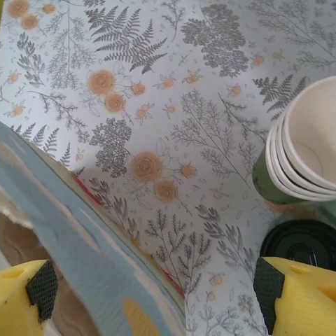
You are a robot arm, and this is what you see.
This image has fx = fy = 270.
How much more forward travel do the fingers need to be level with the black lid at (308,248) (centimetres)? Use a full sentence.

Ignoring sideways offset, the black lid at (308,248) is ahead of the fingertips along the gripper's axis by 16.0 centimetres.

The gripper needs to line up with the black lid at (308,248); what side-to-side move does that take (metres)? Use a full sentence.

In the left-right direction, the black lid at (308,248) is displaced from the claw by 0.170 metres right.

